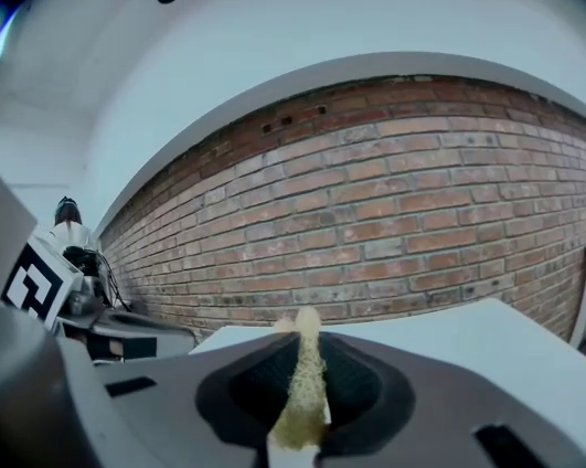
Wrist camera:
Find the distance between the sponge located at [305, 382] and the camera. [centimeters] About 8.3 cm.
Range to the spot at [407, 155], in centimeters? About 39.1 cm.
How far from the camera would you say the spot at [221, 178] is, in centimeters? About 60.5 cm.
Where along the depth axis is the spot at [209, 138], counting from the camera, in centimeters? About 62.3 cm.
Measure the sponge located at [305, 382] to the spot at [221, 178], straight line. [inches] About 26.2 in.
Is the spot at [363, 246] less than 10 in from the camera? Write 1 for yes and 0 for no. 0
